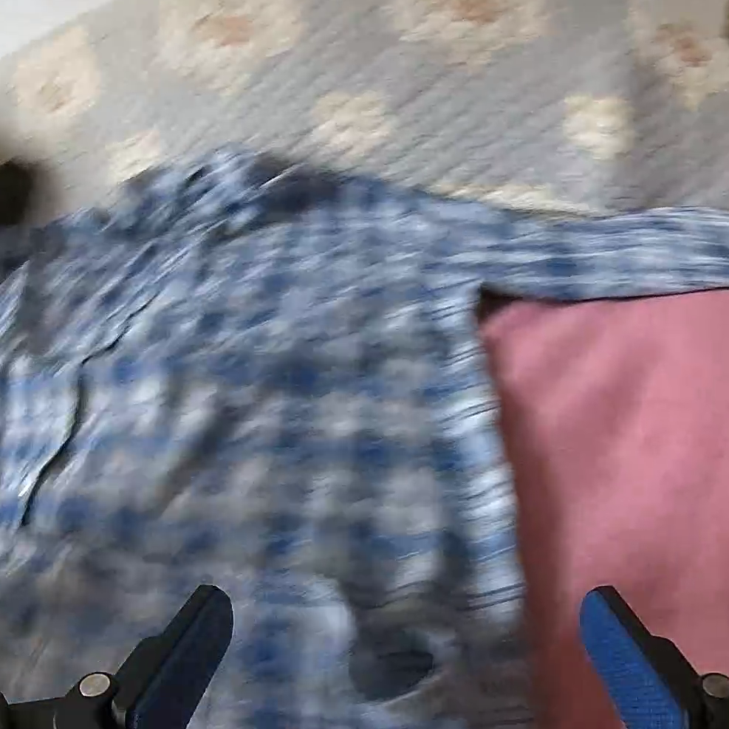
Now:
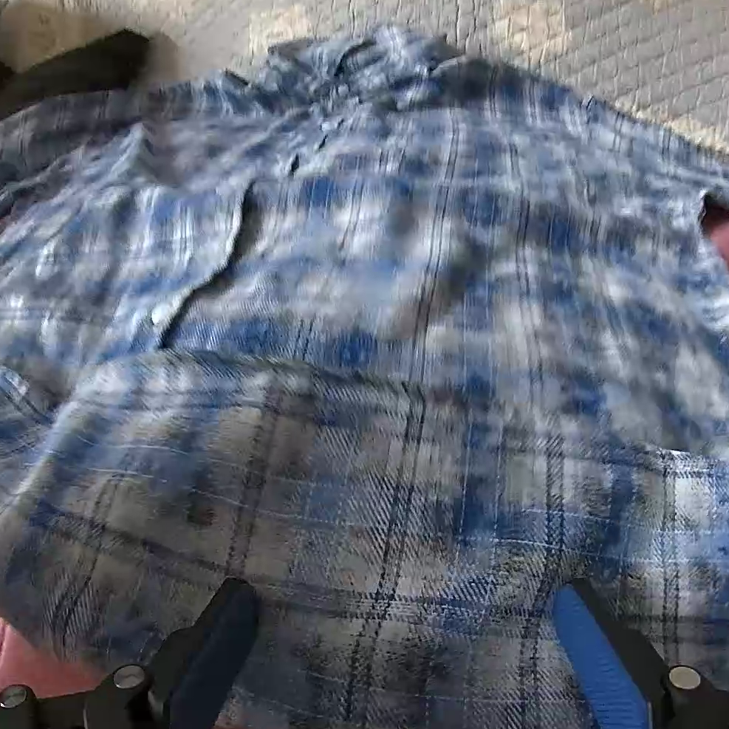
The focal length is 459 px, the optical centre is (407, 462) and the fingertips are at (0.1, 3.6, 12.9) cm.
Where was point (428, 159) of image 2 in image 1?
[223, 309]
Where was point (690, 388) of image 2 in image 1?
[393, 511]
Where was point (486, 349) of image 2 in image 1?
[210, 511]
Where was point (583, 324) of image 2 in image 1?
[300, 470]
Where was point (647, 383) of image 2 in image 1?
[346, 516]
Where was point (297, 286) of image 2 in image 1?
[104, 464]
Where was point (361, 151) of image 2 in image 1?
[174, 306]
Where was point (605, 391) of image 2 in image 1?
[299, 531]
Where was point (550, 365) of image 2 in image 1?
[257, 517]
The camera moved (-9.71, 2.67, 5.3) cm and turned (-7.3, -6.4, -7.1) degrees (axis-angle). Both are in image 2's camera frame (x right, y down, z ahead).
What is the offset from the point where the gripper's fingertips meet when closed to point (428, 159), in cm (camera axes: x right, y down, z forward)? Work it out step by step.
Same point in image 1: (223, 309)
Lens distortion: too large to triangulate
Depth ≈ 23.1 cm
Right of the camera ≈ 1.3 cm
Down from the camera ≈ -18.2 cm
From the fingertips = (right, down, depth) − fingertips = (1.3, -18.2, 23.1) − (0.1, 3.6, 12.9) = (1.2, -21.8, 10.2) cm
Between the fingers? no
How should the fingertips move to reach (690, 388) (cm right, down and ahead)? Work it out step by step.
Same point in image 1: (393, 511)
Lens distortion: too large to triangulate
Depth ≈ 15.8 cm
Right of the camera ≈ 11.5 cm
Down from the camera ≈ -3.0 cm
From the fingertips = (right, down, depth) − fingertips = (11.5, -3.0, 15.8) − (0.1, 3.6, 12.9) = (11.4, -6.6, 2.9) cm
Between the fingers? no
